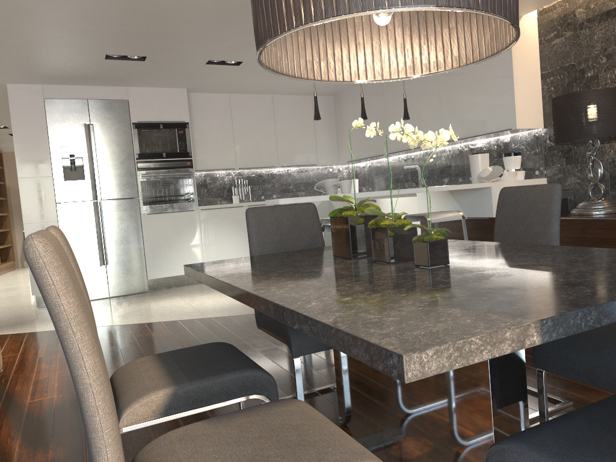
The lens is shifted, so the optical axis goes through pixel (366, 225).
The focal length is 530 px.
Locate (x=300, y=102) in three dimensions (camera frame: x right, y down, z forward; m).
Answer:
(-0.96, -1.80, 7.73)

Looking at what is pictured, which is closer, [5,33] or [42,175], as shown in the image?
[5,33]

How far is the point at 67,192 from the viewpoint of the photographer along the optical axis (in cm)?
608

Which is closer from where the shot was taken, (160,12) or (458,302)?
(458,302)

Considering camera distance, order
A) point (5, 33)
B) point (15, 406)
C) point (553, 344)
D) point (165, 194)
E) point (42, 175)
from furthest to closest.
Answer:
point (165, 194) > point (42, 175) > point (5, 33) > point (15, 406) > point (553, 344)

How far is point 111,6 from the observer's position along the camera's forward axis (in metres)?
3.88

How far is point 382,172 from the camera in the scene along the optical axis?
24.9 feet

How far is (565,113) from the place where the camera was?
4.04 metres

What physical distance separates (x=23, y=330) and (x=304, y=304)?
15.7 feet

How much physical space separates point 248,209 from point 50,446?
4.39 feet

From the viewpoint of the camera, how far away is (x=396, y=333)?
84cm

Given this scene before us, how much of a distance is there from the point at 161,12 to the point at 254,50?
4.27 feet

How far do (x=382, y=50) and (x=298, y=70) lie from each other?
0.33 meters

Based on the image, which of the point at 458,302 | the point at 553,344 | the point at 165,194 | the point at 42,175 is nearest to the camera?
the point at 458,302

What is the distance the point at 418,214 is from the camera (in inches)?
157

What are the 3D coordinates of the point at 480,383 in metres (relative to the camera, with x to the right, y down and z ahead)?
(0.28, 0.39, 1.30)

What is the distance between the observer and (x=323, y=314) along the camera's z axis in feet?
3.33

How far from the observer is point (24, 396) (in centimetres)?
300

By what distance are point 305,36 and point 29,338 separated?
4.30m

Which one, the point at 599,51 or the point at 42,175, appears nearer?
the point at 599,51

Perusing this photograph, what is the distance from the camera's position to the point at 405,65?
1847 millimetres

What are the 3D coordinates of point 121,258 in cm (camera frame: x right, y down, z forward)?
(-294, 40, 636)

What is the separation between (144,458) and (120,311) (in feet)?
15.5
